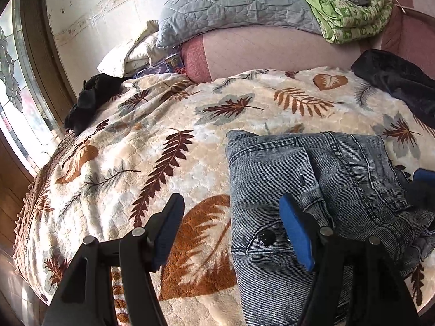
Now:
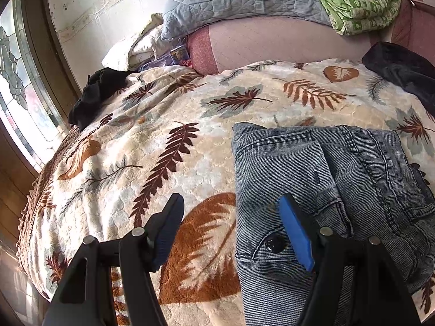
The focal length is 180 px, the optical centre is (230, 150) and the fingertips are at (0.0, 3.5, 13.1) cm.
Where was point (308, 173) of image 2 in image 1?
[295, 176]
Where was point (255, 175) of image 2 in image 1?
[248, 178]
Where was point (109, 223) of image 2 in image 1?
[109, 225]
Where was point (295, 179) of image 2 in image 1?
[284, 181]
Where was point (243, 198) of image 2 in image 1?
[237, 198]
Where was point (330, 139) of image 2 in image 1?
[316, 144]
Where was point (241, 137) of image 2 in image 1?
[234, 144]
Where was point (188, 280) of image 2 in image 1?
[188, 276]
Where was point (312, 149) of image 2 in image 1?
[298, 155]
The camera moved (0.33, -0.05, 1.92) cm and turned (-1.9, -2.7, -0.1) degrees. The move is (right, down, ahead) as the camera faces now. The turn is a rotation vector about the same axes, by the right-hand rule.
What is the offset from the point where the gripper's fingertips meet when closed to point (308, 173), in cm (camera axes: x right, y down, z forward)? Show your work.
In image 1: (295, 176)
Lens distortion: small
Corrected for the turn = (295, 176) rotated by (1.9, 2.7, 0.1) degrees = (304, 170)
Parallax in x = 304 - 308 = -4 px, too small to triangulate
Estimated depth: about 14.0 cm
Right of the camera: about 6.5 cm
Down from the camera: about 1.9 cm
From the fingertips = (right, down, depth) - fingertips = (6.5, 1.9, 14.0) - (0.0, 3.5, 13.1) = (6.5, -1.6, 0.9) cm
Between the fingers? no
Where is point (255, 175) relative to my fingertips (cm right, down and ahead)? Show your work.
In image 1: (248, 178)
Lens distortion: small
Corrected for the turn = (248, 178) rotated by (1.9, 2.7, 0.1) degrees = (256, 172)
Parallax in y = 172 - 175 = -3 px, too small to triangulate
Estimated depth: about 15.5 cm
Right of the camera = (x - centre x) * depth / focal length = (255 - 230) * 15.5 / 180 = 2.2 cm
Down from the camera = (y - centre y) * depth / focal length = (175 - 150) * 15.5 / 180 = 2.2 cm
From the fingertips = (right, down, depth) - fingertips = (2.2, 2.2, 15.5) - (0.0, 3.5, 13.1) = (2.2, -1.3, 2.4) cm
Between the fingers? no
